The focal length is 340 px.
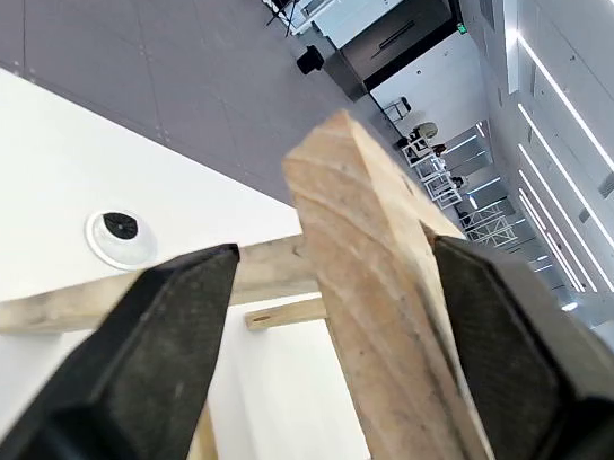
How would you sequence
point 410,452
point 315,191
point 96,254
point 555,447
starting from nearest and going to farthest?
point 555,447
point 410,452
point 315,191
point 96,254

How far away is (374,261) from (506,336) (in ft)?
0.11

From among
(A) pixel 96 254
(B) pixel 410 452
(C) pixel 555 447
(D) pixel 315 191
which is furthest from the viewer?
(A) pixel 96 254

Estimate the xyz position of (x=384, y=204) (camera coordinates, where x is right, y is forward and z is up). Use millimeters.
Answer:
(21, 93, 7)

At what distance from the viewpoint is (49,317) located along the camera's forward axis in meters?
0.18

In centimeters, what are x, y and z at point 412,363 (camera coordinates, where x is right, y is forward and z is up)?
(2.4, 7.5, -3.0)

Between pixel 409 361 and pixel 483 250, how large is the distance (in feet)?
0.10

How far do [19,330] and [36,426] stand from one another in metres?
0.21

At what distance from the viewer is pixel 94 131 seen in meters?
0.32

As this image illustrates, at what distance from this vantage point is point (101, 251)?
275 mm

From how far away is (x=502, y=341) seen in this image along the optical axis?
0.06m

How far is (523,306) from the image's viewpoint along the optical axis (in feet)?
0.19

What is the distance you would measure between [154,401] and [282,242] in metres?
0.07

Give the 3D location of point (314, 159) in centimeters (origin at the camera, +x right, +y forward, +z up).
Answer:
(0.2, 10.5, 2.2)

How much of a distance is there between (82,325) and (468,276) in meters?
0.20

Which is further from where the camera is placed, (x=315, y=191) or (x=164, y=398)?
(x=315, y=191)

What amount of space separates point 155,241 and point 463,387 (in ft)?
1.00

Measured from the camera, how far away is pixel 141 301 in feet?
0.21

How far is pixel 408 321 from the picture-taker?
3.06 inches

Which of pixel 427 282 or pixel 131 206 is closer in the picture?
pixel 427 282

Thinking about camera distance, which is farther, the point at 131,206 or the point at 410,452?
the point at 131,206

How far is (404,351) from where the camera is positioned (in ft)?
0.25

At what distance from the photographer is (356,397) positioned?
0.08 meters
